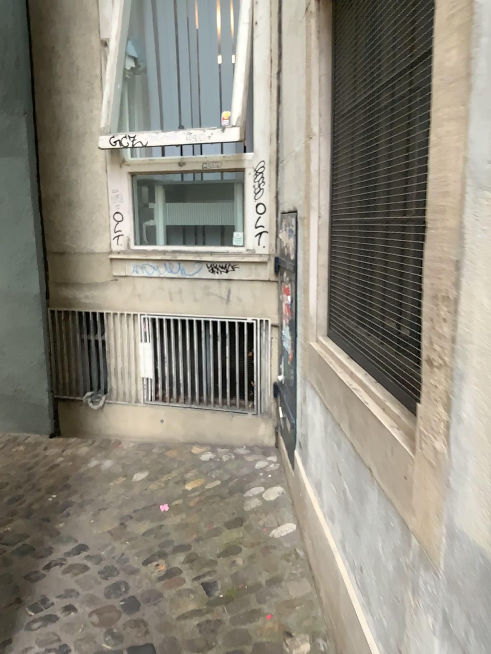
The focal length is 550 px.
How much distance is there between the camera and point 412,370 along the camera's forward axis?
132cm

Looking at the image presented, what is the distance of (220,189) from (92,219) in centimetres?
84

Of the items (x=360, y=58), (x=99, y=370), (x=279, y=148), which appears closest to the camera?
(x=360, y=58)

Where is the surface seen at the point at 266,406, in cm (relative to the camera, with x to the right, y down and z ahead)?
(13, 53, 335)

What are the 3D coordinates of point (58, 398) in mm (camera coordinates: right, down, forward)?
(-1283, 545, 3793)

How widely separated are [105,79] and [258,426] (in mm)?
2303

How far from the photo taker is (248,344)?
3285 mm

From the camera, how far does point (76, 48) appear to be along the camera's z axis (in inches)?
129

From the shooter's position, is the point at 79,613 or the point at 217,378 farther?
the point at 217,378

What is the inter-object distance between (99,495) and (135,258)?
1.41 metres

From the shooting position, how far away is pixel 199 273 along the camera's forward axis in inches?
130

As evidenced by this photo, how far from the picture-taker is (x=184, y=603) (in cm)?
208

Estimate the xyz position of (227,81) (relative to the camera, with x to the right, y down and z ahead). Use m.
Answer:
(-0.11, -1.55, 3.56)

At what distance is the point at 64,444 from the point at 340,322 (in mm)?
2417

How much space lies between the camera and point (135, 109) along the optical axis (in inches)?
142

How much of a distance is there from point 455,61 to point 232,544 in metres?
2.12

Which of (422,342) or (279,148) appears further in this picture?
(279,148)

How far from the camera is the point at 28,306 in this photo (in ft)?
12.3

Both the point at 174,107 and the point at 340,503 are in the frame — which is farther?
the point at 174,107

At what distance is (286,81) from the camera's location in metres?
2.46

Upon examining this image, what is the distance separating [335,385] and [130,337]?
6.67 feet

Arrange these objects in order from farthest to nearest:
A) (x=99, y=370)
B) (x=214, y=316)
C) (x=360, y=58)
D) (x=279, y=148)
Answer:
(x=99, y=370)
(x=214, y=316)
(x=279, y=148)
(x=360, y=58)

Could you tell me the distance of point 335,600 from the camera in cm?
171
